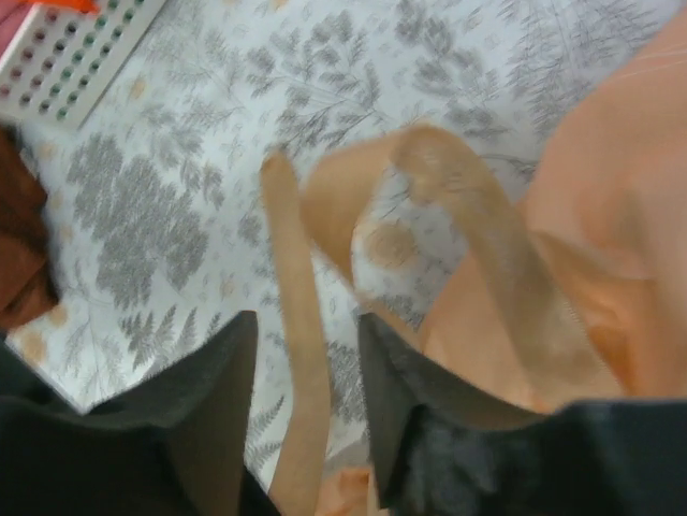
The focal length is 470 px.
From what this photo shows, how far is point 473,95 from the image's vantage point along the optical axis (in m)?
0.28

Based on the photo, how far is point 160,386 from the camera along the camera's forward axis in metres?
0.08

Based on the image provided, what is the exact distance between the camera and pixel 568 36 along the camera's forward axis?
263mm

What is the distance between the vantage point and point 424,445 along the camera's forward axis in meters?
0.06

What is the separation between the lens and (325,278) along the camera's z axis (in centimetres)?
29.6

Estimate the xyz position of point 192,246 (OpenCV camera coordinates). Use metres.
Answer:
(-0.109, -0.008, 0.326)

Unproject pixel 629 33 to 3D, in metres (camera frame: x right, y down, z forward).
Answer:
(0.150, -0.118, 0.255)

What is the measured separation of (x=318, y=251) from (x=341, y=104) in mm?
95

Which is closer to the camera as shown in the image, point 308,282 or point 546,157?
point 546,157

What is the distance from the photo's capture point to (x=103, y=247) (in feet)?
1.15

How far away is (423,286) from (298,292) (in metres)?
0.08

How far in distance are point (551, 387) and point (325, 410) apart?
153 mm

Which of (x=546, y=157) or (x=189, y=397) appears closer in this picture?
(x=189, y=397)

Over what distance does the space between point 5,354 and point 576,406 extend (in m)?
0.21

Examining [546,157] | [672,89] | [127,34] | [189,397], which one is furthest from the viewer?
[127,34]

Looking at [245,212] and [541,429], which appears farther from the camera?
[245,212]

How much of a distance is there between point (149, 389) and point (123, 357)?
294 millimetres

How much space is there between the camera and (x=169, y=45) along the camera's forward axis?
1.115 feet

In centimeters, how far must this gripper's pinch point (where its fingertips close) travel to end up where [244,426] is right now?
4.3

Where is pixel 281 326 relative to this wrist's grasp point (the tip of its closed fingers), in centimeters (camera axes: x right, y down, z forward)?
(-2.9, 2.5, 15.5)

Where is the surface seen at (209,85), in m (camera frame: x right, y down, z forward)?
(-0.096, -0.124, 0.328)

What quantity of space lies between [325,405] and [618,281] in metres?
0.19

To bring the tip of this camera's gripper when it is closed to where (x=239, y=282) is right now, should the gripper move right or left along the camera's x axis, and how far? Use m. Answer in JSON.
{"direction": "left", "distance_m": 0.060}

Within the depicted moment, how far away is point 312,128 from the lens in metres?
0.30

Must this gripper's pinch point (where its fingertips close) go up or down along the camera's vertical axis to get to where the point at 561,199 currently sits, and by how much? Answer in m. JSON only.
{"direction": "up", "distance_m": 0.040}

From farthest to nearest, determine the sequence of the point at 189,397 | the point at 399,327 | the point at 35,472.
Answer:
the point at 399,327 > the point at 189,397 > the point at 35,472

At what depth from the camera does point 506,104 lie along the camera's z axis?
271 mm
